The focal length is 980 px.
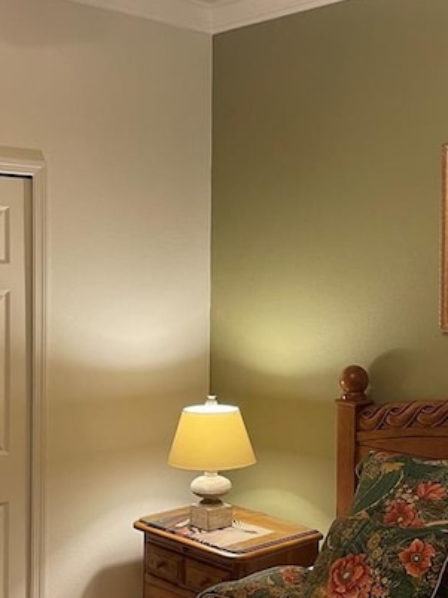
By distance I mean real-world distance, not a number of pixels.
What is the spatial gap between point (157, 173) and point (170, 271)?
0.40 meters

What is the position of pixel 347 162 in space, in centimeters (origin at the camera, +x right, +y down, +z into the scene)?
(45, -50, 360)

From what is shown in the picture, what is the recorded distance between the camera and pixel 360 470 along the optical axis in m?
3.06

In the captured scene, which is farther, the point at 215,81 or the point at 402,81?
the point at 215,81

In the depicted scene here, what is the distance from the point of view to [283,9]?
12.5 ft

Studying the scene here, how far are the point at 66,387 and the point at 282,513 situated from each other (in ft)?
3.20

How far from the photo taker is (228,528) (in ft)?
11.8

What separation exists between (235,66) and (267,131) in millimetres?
345

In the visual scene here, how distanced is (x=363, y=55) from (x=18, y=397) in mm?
1758

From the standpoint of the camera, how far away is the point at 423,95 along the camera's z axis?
3340mm

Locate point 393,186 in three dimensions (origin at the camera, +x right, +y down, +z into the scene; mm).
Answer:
(598, -395, 3444)

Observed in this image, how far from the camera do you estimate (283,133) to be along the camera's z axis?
3.83 metres

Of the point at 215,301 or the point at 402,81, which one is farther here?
the point at 215,301

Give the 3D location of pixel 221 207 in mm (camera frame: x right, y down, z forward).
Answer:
(-11, -383, 4120)

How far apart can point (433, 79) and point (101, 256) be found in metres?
1.40

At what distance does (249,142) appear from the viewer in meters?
3.98

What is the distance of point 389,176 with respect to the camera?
346cm

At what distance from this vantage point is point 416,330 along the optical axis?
3.36 m

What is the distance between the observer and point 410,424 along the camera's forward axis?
3236 millimetres

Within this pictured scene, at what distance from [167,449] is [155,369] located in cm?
34
